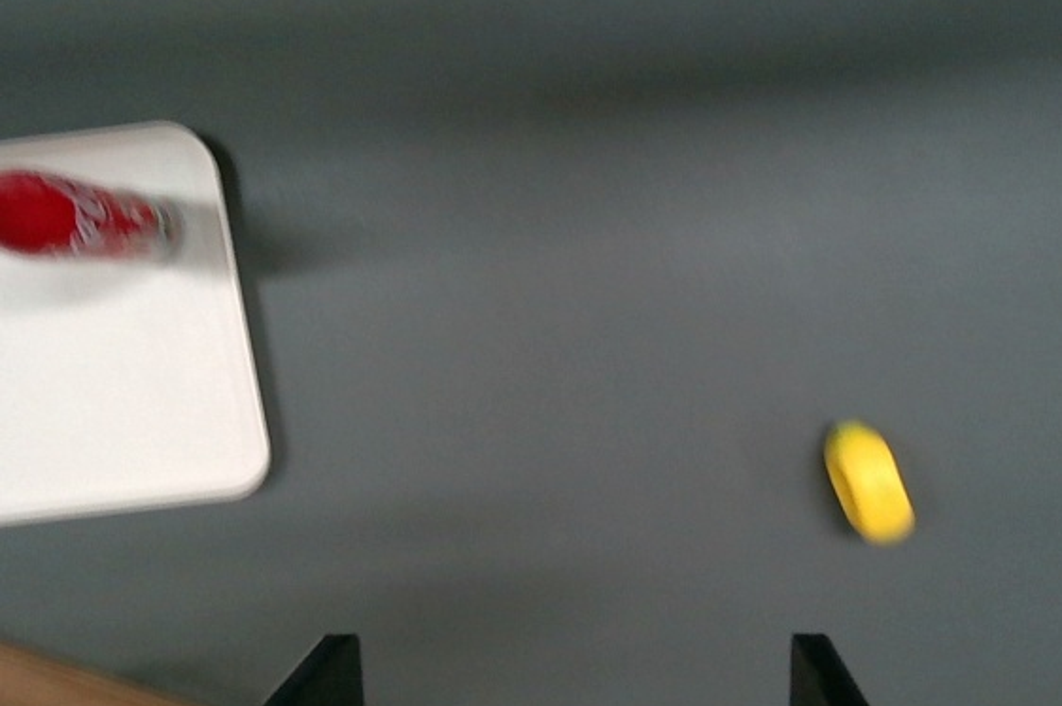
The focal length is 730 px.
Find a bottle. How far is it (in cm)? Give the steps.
Pixel: (51, 214)
Endpoints: (89, 184), (89, 257)
Apparent size = 257 - 184 = 73 px
True size ~ 4.6 cm
Distance = focal length * true size / apparent size = 730 * 4.6 / 73 = 46.0 cm
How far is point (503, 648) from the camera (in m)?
0.573
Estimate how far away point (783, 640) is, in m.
0.577
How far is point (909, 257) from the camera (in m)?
0.536
